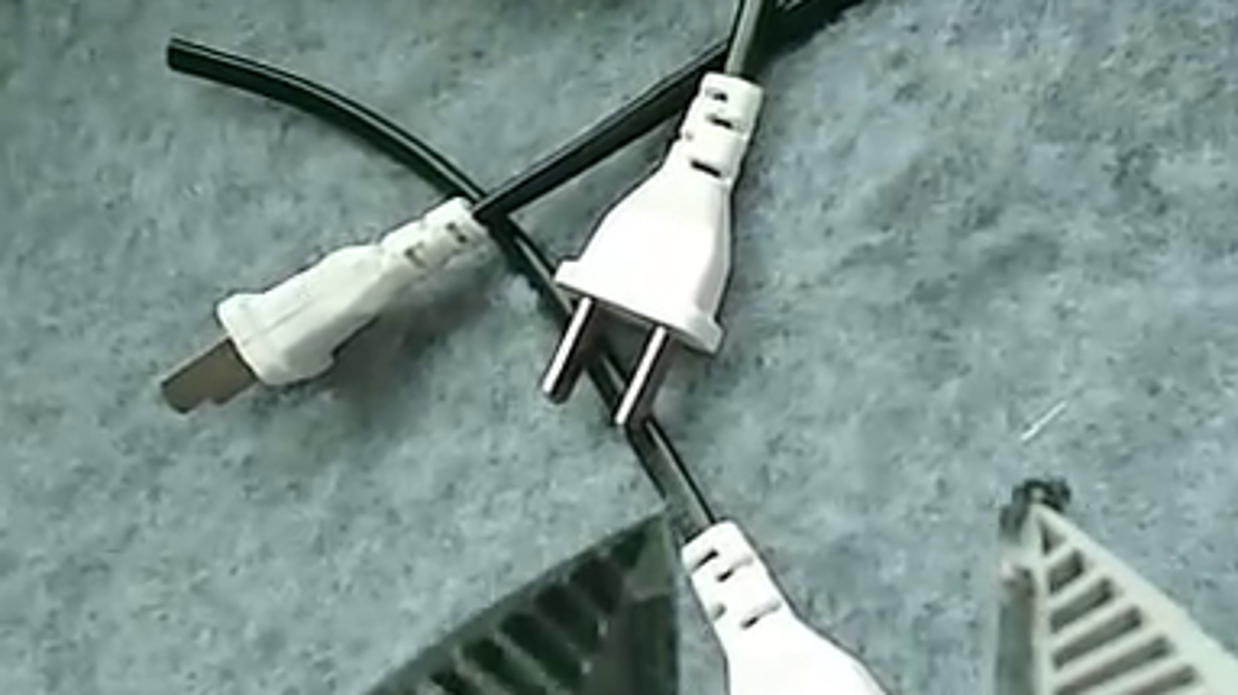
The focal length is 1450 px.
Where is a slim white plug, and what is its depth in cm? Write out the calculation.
Position in the image: (651, 266)
Endpoints: (592, 237), (729, 260)
Apparent size = √((729 - 592)² + (260 - 237)²) = 139 px
Real size ≈ 2.0 cm
Distance from the camera = focal length × real size / apparent size = 1450 × 2.0 / 139 = 20.9 cm
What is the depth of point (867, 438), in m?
0.197
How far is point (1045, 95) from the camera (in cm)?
20.1
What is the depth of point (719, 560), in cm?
19.5
